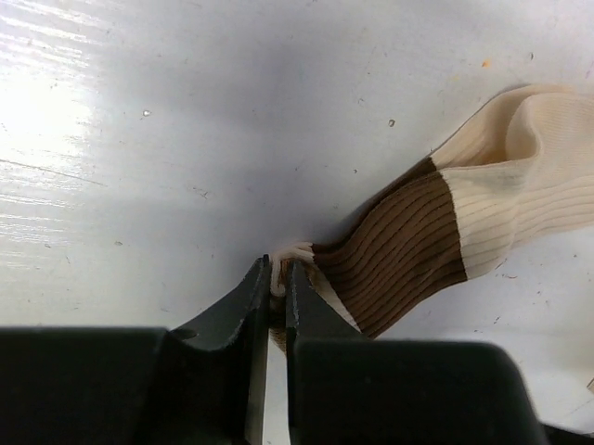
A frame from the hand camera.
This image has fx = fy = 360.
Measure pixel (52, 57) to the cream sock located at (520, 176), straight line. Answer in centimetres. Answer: 17.8
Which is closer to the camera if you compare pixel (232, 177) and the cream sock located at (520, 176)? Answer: pixel (232, 177)
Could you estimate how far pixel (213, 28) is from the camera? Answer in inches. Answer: 4.2
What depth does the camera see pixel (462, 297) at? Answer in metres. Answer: 0.212
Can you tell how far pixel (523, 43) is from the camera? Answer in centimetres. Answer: 14.0
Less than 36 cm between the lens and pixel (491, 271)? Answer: yes
